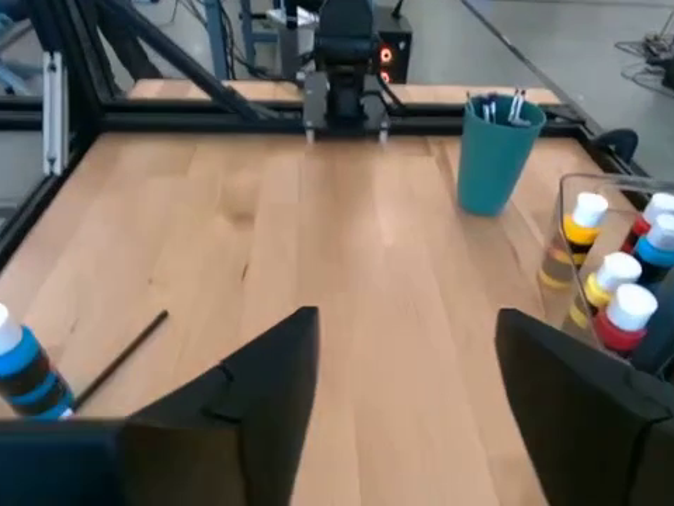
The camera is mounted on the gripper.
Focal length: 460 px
Query: From this vantage point, how far off is the point at 492,34?
Result: 365.6 cm
Query: Tell me how far into the scene the point at 10,26 sits, measured from the camera.
Result: 224.8 cm
Query: Which one is farther, camera-wise: the point at 590,297 or the point at 541,418?
Result: the point at 590,297
